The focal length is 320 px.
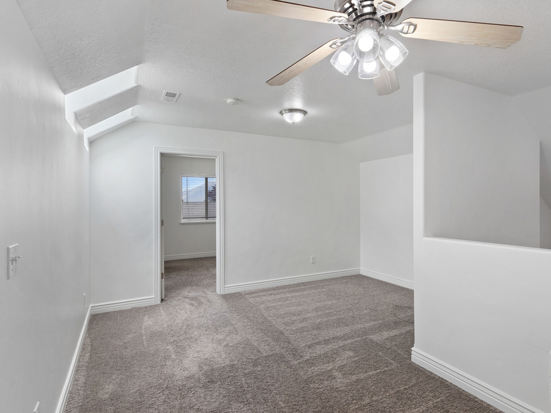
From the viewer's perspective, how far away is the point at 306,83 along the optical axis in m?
2.73

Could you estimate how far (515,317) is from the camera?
176cm

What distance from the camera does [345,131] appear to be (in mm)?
4431

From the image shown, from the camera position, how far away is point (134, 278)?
4.10 metres

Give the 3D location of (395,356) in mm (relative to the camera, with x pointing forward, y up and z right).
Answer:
(2513, -1219, 975)

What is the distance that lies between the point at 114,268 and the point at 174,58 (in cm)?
271

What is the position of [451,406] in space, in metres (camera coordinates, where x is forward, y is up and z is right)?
(1.87, -1.23, 1.08)

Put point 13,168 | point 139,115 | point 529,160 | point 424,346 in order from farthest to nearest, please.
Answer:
point 139,115 → point 529,160 → point 424,346 → point 13,168

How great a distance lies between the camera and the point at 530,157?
299 cm

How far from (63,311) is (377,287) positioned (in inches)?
147

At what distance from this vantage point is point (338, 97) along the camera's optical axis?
9.99 feet

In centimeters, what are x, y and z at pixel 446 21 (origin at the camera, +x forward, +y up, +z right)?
(139, 82, 76)

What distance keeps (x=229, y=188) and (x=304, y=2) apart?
311 centimetres

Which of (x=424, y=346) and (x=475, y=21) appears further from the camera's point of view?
(x=424, y=346)

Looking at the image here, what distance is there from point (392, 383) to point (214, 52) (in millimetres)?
2555

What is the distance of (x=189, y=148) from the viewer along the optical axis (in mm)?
4356

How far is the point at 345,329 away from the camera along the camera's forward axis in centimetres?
311

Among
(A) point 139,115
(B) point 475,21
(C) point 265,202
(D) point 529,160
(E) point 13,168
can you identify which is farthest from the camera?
(C) point 265,202

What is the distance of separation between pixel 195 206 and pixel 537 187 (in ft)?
22.0

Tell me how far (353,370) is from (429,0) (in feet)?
7.82

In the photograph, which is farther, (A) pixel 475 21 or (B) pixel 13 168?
(A) pixel 475 21

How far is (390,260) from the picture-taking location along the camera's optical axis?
486 centimetres

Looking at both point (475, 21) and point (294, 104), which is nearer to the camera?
point (475, 21)
